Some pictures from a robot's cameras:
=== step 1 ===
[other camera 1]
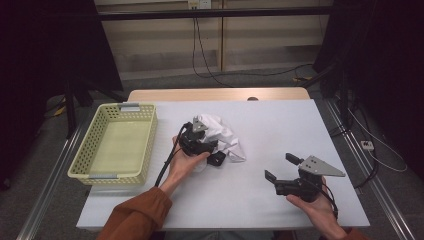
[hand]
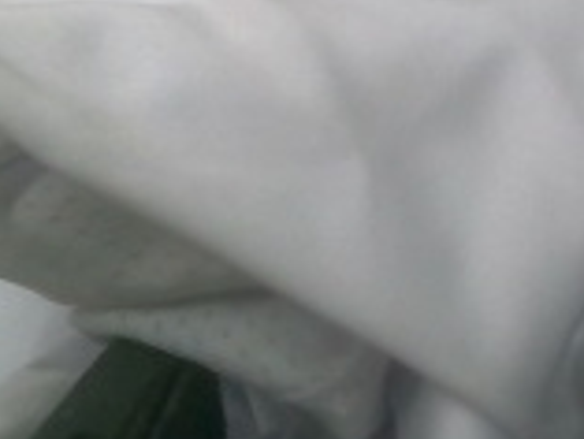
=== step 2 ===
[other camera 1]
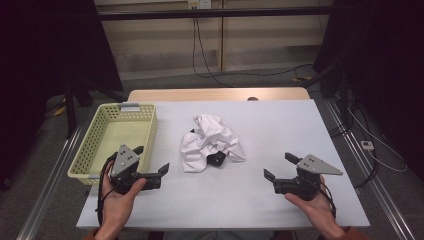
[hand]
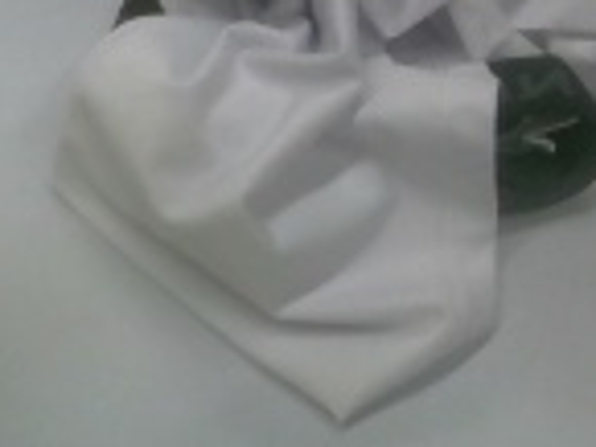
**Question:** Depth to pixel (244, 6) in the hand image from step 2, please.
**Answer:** Close to 29.0cm.

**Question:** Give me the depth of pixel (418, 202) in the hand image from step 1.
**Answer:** Close to 6.8cm.

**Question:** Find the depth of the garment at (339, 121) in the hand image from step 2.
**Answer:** 25.7cm.

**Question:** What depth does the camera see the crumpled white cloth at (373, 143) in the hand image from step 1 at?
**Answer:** 6.8cm.

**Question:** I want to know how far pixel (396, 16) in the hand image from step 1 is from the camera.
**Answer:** I'd say 7.4cm.

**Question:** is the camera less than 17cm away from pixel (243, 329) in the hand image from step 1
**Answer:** Yes.

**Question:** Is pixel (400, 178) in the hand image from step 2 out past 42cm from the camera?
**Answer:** No.

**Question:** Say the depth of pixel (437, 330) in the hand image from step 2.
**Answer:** Roughly 26.0cm.

